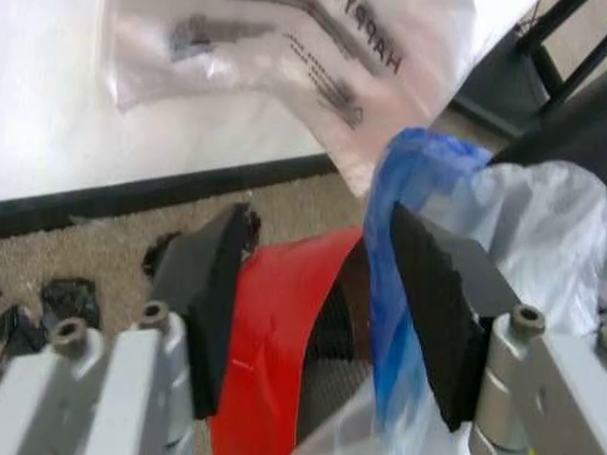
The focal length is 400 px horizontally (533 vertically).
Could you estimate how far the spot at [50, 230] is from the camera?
Approximately 44.8 cm.
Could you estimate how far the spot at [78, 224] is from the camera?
Approximately 46.5 cm.
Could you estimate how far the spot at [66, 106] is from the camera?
Approximately 33.2 cm.
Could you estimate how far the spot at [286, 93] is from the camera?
Approximately 43.1 cm.
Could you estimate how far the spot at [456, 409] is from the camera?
Approximately 9.9 cm.
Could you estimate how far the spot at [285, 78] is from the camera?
Approximately 42.3 cm.
